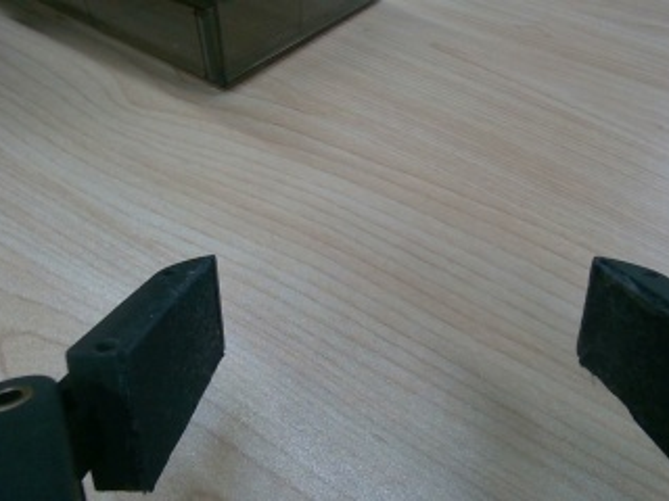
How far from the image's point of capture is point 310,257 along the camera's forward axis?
0.470 ft

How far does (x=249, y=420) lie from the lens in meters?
0.111

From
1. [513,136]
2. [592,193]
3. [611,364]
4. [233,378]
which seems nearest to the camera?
[611,364]

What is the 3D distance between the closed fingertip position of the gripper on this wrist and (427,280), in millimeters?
31

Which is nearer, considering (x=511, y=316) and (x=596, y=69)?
(x=511, y=316)

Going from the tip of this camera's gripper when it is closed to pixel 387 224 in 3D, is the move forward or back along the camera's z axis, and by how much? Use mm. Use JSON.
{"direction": "forward", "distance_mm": 42}

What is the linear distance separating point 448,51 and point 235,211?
5.99 inches

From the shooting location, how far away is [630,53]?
0.801 feet

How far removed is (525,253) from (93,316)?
13.2cm

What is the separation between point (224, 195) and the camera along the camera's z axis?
0.523 ft

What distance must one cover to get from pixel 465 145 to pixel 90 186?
0.141 meters

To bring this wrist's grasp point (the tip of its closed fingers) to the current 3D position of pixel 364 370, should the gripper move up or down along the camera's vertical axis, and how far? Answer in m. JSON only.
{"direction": "down", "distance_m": 0.026}

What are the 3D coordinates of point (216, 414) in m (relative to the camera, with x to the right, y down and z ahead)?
(-0.028, 0.040, 0.112)

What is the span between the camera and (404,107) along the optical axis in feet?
0.651

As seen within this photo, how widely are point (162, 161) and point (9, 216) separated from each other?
0.163ft

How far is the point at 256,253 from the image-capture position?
5.66 inches

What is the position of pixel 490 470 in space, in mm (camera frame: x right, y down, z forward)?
(37, 52, 105)

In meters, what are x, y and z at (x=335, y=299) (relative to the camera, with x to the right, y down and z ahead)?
(0.000, 0.014, 0.134)

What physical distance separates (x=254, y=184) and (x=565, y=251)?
11.0 centimetres

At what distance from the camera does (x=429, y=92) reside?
208 mm

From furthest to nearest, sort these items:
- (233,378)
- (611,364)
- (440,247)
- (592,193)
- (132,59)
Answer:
1. (132,59)
2. (592,193)
3. (440,247)
4. (233,378)
5. (611,364)

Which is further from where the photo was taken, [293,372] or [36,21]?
[36,21]

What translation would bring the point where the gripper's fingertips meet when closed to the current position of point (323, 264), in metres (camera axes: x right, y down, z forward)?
(-0.019, -0.002, 0.031)

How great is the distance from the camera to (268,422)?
111 mm

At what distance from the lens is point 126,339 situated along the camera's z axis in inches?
2.52

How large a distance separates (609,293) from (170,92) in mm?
183

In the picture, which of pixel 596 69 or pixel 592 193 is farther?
pixel 596 69
